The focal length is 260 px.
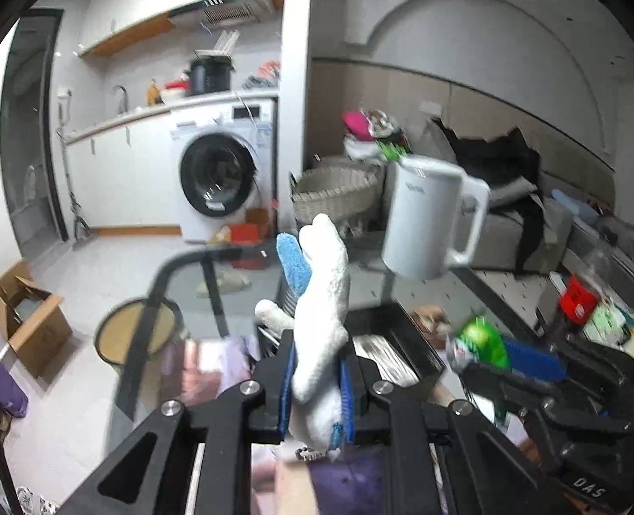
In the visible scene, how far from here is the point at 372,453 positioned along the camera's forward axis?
0.670 ft

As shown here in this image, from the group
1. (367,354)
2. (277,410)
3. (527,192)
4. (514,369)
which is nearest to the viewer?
(277,410)

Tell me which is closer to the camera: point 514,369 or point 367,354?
point 514,369

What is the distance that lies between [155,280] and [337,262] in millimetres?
476

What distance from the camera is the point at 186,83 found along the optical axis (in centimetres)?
121.3

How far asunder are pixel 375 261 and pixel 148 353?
1.544 feet

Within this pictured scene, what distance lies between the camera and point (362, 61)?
4.749 feet

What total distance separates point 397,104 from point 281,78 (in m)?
0.927

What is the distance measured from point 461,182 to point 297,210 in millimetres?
875

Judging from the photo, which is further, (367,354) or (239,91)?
(239,91)

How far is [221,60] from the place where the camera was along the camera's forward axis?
1.106 metres

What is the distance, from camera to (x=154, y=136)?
1.251 m

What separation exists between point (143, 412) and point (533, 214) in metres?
1.855

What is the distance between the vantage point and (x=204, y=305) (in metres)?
0.438

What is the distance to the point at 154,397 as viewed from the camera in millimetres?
239

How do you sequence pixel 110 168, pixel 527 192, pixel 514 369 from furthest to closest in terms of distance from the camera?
pixel 110 168
pixel 527 192
pixel 514 369

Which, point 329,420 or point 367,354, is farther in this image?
point 367,354

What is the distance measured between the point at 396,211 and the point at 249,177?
0.949 meters

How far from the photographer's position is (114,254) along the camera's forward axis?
4.479 feet

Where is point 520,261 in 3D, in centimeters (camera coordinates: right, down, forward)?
(127.1, 1.0, 127.3)

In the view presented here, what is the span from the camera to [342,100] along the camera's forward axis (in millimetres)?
1590

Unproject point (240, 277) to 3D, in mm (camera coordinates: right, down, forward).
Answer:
(-158, 41, 526)

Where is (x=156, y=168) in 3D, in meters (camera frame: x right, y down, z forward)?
(-1.012, -0.573, 1.359)
